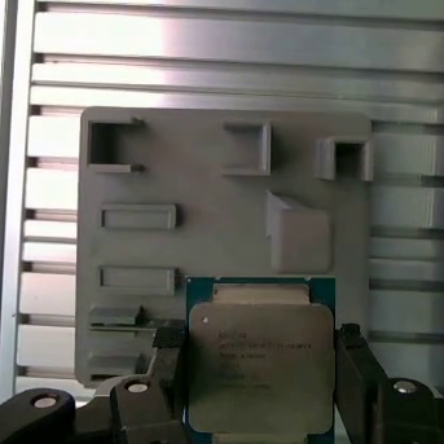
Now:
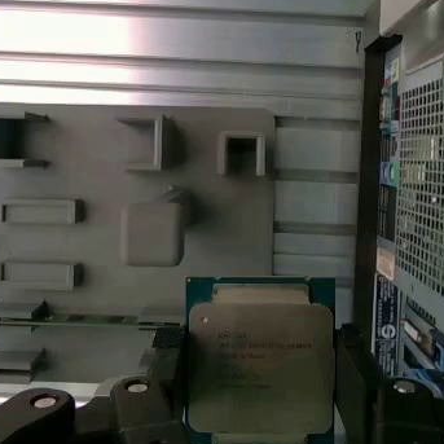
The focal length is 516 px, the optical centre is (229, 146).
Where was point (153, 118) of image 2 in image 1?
[261, 123]
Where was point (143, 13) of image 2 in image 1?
[239, 17]
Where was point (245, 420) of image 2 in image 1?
moved
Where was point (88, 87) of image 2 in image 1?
[183, 91]
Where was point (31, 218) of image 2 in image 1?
[130, 223]
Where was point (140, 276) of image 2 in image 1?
hidden
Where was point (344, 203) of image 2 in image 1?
[441, 208]
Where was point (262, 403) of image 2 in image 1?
moved
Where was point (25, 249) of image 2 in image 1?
[122, 254]
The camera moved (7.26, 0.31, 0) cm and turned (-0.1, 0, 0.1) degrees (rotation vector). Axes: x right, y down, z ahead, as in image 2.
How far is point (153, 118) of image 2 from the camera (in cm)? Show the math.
Same point in image 1: (261, 123)
Lens distortion: small
Without the rotation = (261, 123) rotated by (0.1, 0, -0.1) degrees = (261, 122)
Disparity in x = 261 − 153 = 108 px
Pixels from centre = 261 − 229 = 32 px
Depth = (focal length × move right − pixels from centre × move ahead) / disparity = (516 × 7.26 − 32 × 0) / 108 = (3746.16 − 0) / 108 = 3746.16 / 108 = 34.7 cm
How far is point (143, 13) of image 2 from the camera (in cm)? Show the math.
Same point in image 1: (239, 17)
Lens distortion: small
Without the rotation = (239, 17) rotated by (0.1, 0, -0.1) degrees = (239, 16)
Disparity in x = 239 − 143 = 96 px
Pixels from centre = 239 − 229 = 10 px
Depth = (focal length × move right − pixels from centre × move ahead) / disparity = (516 × 7.26 − 10 × 0) / 96 = (3746.16 − 0) / 96 = 3746.16 / 96 = 39.0 cm
